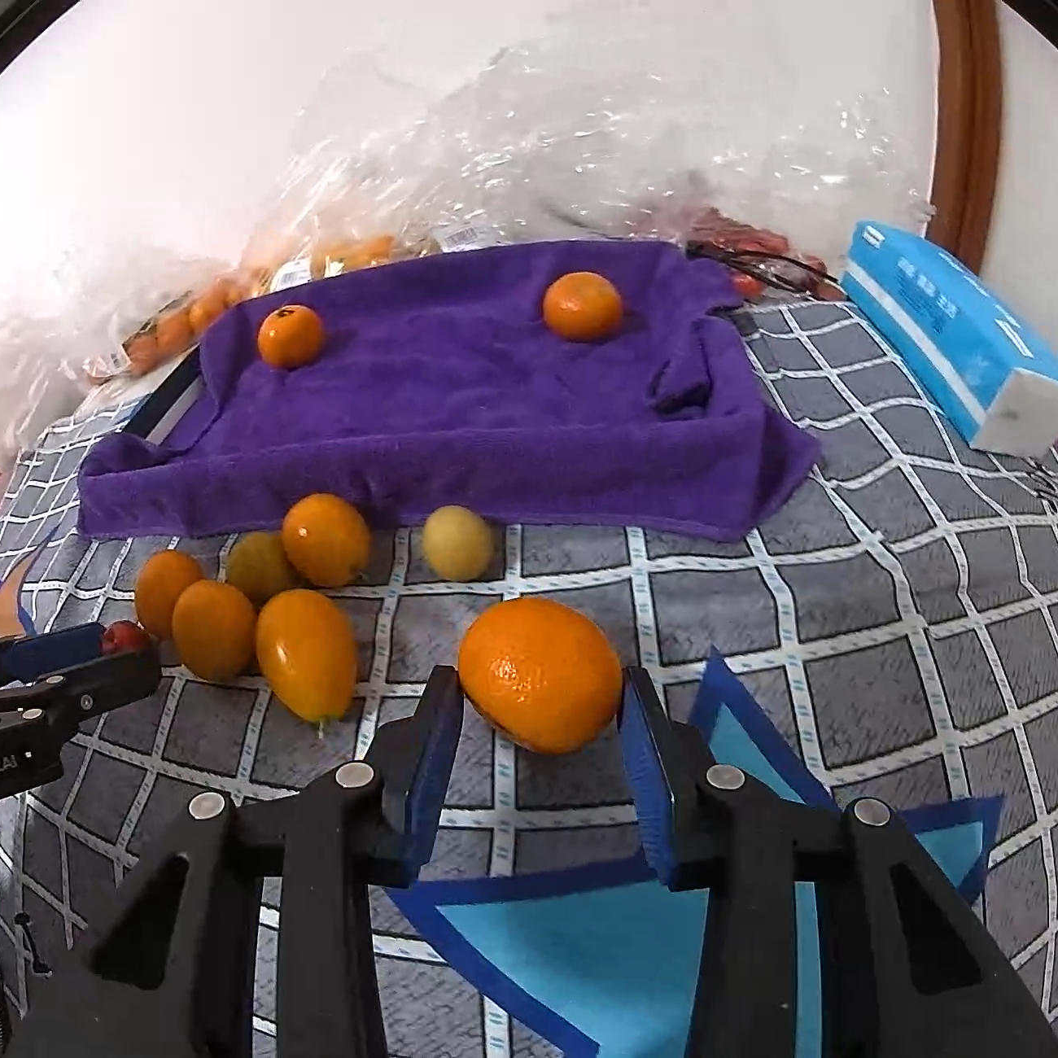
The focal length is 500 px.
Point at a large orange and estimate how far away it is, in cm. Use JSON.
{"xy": [539, 672], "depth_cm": 10.1}
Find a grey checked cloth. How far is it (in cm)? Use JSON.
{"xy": [898, 569], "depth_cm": 13.6}
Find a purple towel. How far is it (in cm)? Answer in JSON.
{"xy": [466, 406], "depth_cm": 22.2}
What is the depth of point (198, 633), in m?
0.137
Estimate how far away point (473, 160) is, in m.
0.278
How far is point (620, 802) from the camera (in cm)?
11.7
